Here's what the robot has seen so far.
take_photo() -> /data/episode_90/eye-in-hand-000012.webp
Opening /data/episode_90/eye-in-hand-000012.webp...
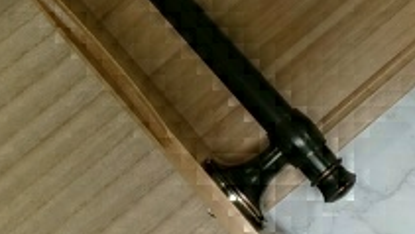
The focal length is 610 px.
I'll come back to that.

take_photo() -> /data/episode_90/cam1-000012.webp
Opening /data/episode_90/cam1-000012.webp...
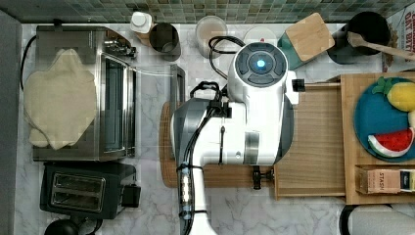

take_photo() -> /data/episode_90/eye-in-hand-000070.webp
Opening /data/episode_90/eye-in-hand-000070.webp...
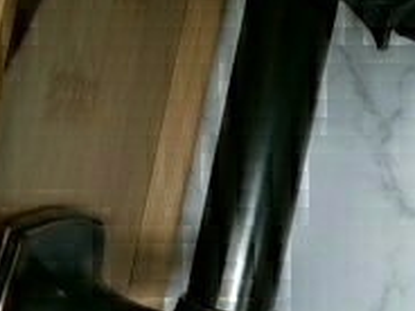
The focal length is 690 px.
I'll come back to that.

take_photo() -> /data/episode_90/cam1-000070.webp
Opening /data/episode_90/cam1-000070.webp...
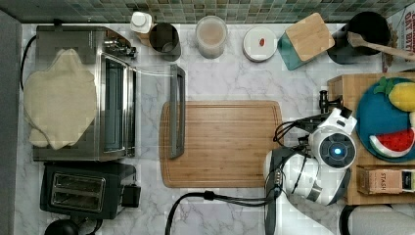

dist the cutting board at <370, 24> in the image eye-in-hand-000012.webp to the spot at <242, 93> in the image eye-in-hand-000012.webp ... 116 millimeters
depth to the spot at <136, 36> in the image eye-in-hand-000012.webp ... 452 millimeters
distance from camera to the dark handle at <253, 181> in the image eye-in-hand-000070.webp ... 132 millimeters
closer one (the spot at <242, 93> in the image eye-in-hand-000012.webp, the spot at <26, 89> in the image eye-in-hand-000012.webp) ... the spot at <242, 93> in the image eye-in-hand-000012.webp
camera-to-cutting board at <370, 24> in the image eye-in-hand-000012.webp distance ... 422 millimeters
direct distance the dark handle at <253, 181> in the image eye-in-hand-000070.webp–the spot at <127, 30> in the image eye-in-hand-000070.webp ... 70 millimeters
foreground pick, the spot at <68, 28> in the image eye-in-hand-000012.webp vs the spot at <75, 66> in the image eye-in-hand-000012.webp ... the spot at <68, 28> in the image eye-in-hand-000012.webp
